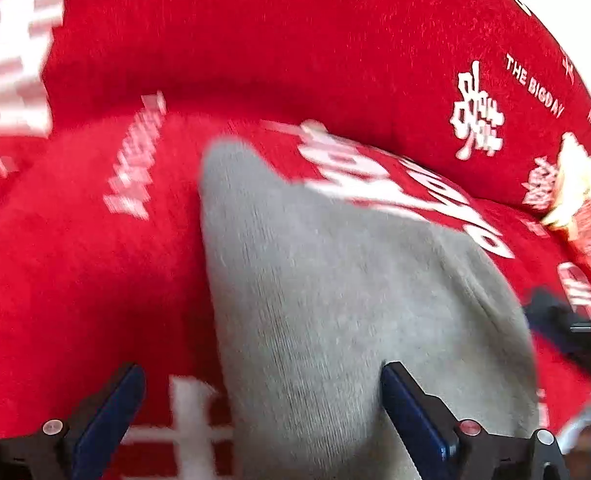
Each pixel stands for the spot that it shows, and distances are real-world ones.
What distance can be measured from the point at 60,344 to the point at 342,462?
0.497ft

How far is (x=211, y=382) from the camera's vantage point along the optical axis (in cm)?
13.6

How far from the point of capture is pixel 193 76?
13.94 inches

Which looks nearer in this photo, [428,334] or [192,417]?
[192,417]

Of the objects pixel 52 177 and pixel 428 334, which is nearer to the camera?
pixel 428 334

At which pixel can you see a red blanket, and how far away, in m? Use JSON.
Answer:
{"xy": [74, 269], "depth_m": 0.151}

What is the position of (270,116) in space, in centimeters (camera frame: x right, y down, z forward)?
(-3.3, -18.9, 43.1)

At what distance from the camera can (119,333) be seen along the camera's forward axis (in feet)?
0.45

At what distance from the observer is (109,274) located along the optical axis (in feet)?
0.52

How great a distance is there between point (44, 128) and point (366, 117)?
503mm

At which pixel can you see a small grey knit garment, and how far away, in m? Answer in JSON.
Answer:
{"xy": [337, 298], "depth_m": 0.126}

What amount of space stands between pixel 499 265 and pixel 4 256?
52.3cm

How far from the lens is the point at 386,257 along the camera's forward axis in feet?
0.57

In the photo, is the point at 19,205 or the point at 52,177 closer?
the point at 19,205

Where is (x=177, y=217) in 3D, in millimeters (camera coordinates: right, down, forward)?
(-86, -19, 211)

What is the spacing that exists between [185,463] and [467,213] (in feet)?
1.60

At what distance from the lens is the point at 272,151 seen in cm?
34.3

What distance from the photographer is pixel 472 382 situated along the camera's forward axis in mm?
134

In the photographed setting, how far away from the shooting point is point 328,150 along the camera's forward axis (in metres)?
0.41
